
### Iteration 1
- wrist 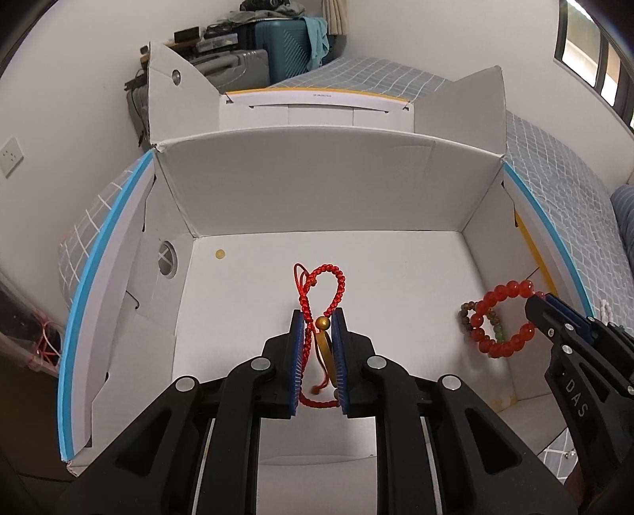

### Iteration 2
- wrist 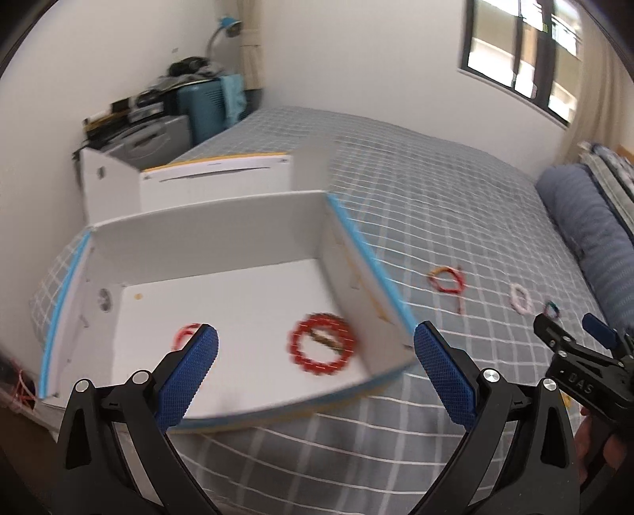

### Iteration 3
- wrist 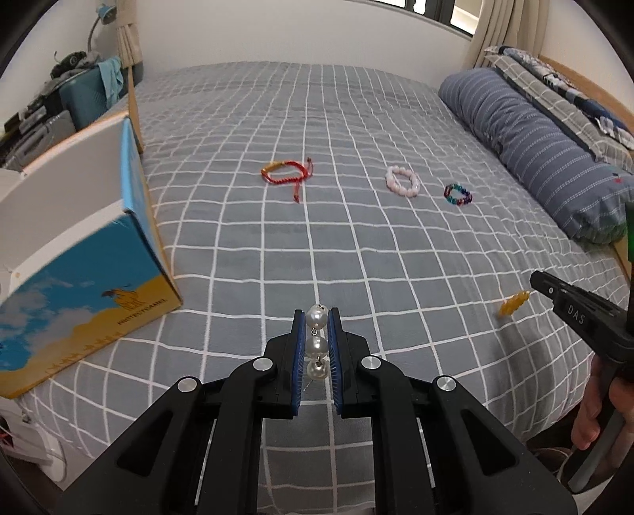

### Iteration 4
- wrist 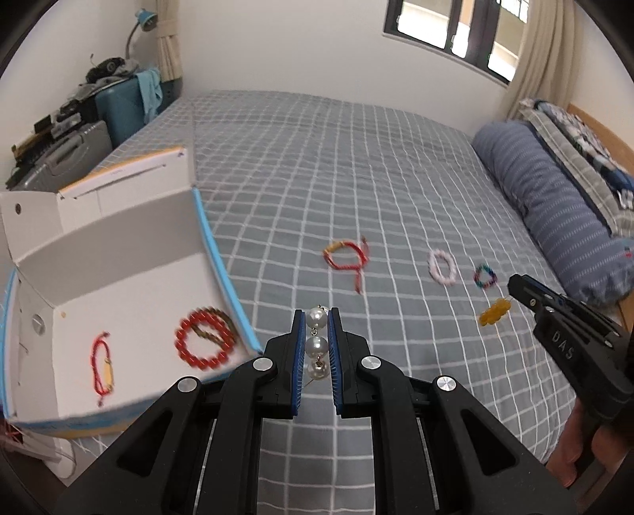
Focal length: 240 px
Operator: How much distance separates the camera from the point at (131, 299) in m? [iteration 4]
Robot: 0.279 m
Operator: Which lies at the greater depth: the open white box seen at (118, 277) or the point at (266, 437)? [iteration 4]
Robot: the open white box seen at (118, 277)
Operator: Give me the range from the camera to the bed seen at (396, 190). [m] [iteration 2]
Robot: 0.622 m
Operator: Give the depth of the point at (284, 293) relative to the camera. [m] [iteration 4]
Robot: 0.328 m
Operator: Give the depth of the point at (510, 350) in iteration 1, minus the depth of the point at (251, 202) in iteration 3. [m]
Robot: -0.147 m
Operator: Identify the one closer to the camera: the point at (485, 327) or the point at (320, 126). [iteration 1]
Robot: the point at (320, 126)
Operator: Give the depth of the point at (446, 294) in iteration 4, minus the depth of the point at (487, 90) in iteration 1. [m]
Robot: 0.184 m
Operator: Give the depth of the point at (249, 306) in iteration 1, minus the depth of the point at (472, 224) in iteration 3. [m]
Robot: -0.111 m
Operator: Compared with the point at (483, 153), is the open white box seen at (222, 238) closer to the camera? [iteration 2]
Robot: yes
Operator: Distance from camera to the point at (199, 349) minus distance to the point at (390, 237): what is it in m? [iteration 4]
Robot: -0.184 m
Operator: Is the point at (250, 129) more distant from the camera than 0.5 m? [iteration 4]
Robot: yes
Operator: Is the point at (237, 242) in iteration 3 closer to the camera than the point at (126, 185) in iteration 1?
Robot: no
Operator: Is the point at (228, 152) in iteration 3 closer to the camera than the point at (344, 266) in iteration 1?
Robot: no
